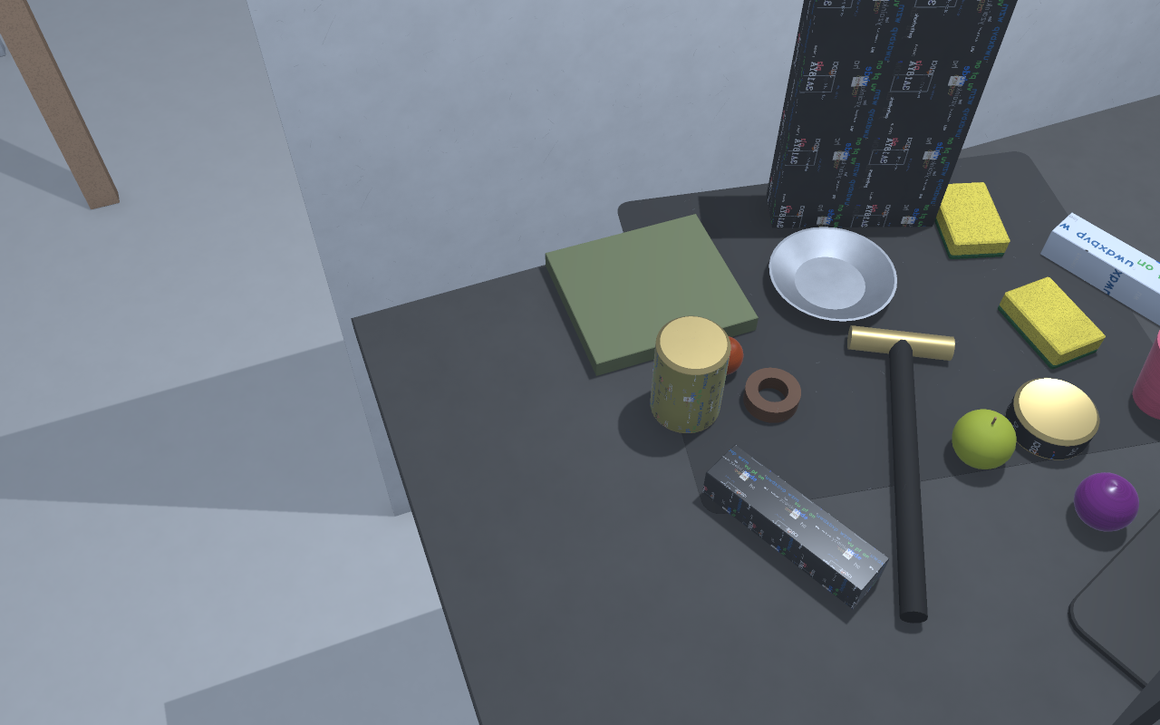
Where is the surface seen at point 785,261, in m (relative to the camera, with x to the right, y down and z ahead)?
(0.240, -0.118, 1.225)

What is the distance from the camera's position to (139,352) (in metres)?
2.326

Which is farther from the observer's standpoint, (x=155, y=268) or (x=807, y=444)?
(x=155, y=268)

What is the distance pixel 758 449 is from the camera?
108.2 centimetres

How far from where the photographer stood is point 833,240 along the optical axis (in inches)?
48.94

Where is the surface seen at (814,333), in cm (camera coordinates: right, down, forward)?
(26.3, -3.2, 117.5)

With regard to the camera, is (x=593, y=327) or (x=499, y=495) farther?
(x=593, y=327)

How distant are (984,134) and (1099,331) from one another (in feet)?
2.579

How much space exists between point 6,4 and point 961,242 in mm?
1963

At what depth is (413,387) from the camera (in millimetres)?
1131

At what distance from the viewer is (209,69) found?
293.9 cm

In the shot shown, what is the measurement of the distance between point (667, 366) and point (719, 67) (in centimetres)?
63.7

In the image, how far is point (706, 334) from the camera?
40.66 inches

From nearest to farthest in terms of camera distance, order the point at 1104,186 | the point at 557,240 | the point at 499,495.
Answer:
1. the point at 499,495
2. the point at 1104,186
3. the point at 557,240

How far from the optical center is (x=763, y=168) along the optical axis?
1.679 metres

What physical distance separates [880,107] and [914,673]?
588mm

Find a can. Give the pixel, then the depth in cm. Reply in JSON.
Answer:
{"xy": [1052, 418], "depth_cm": 106.3}

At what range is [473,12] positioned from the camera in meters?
1.268
